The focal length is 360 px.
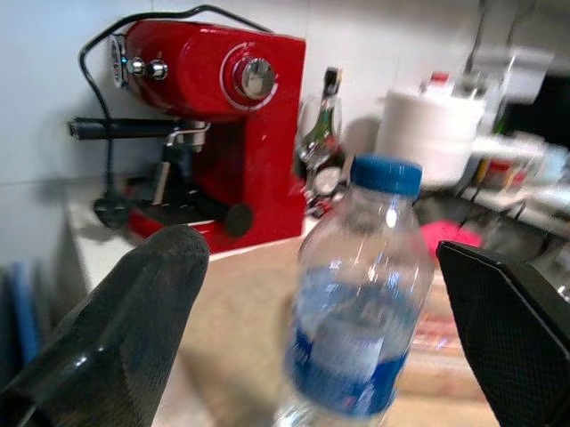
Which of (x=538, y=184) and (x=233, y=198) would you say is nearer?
(x=233, y=198)

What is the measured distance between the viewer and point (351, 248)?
158 mm

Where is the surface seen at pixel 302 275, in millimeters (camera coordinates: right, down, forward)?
(6, 27, 171)

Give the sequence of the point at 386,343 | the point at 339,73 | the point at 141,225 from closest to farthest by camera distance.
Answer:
1. the point at 386,343
2. the point at 141,225
3. the point at 339,73

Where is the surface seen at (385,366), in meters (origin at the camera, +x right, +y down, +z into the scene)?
(0.042, 0.065, 0.158)

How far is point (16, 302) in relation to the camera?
47.3 centimetres

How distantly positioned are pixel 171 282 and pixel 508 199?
3.134 feet

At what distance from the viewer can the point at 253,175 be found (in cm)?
46.5

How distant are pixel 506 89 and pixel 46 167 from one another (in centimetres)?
101.0

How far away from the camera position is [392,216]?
15.6 centimetres

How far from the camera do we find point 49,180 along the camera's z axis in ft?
1.632

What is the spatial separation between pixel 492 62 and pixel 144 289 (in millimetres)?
1095

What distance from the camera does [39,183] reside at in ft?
1.612

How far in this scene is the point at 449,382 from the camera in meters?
0.287

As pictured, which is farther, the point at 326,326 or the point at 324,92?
the point at 324,92

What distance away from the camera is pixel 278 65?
422 millimetres

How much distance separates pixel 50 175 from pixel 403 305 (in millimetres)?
520
